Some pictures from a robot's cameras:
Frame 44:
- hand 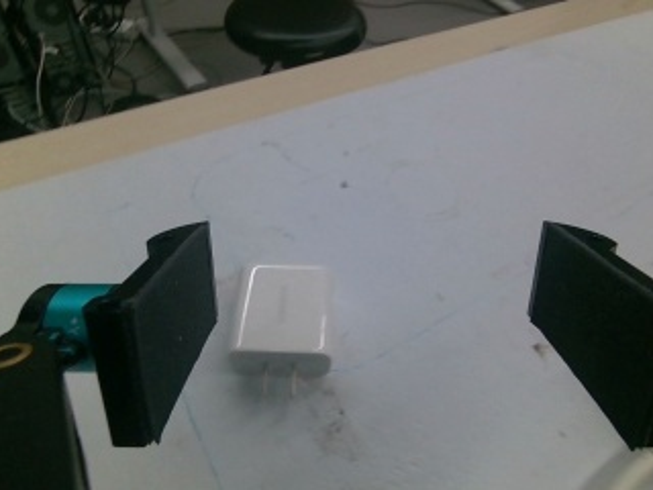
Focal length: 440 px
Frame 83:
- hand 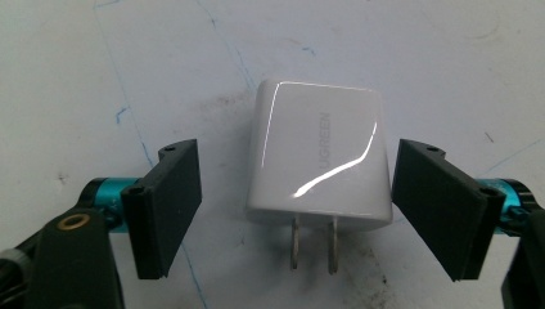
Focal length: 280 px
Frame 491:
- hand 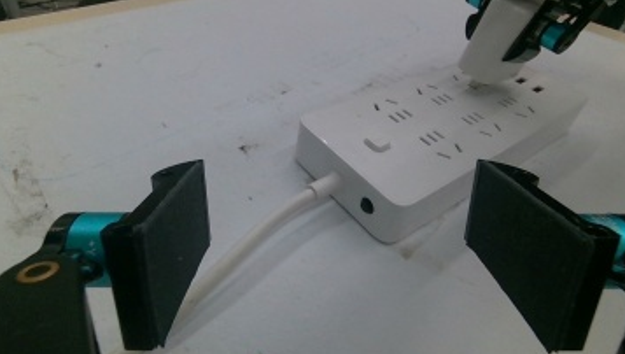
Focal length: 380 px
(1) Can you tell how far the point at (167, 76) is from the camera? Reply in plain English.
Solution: Roughly 0.298 m.
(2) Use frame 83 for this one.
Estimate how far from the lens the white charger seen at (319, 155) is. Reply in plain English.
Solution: 0.089 m or so.
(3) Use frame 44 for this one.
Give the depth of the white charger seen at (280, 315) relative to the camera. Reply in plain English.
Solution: It's about 0.205 m away.
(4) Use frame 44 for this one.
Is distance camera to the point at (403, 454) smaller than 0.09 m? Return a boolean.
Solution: false
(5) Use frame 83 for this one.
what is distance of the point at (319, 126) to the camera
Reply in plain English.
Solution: Looks like 0.094 m.
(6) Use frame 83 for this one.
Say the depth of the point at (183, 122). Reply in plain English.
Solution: About 0.121 m from the camera.
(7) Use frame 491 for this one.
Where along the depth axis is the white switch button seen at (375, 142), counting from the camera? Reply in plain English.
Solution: Around 0.209 m.
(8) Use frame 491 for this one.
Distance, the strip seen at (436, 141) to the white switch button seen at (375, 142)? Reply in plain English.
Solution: roughly 0.040 m
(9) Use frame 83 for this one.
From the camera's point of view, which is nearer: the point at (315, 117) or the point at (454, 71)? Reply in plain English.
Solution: The point at (315, 117) sits closer.
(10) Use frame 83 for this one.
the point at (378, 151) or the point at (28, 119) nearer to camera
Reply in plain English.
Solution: The point at (378, 151) is in front.
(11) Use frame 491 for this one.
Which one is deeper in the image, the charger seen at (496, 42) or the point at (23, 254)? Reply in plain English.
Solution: The charger seen at (496, 42) sits farther back.
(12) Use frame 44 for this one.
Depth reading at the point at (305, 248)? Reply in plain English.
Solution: 0.266 m.
